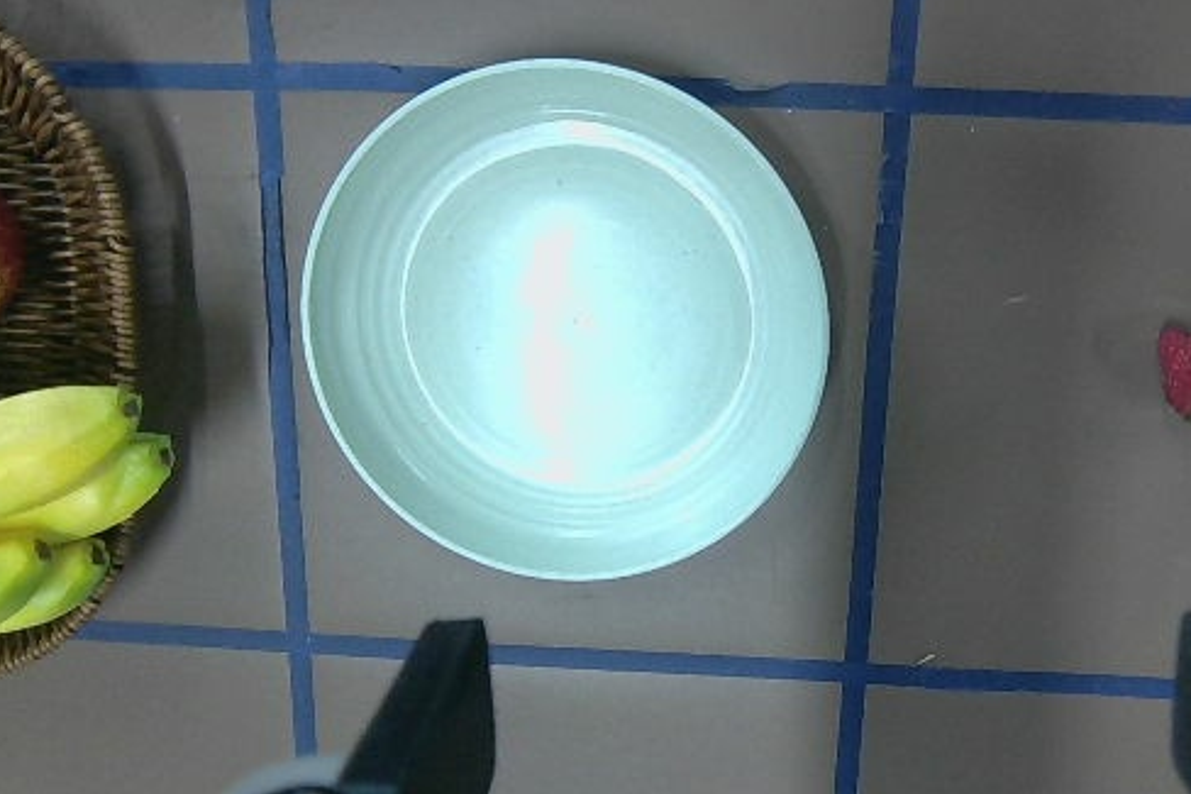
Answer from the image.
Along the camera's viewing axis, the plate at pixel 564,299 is 43.5 centimeters out.
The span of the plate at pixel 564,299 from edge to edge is 19.2 centimeters.
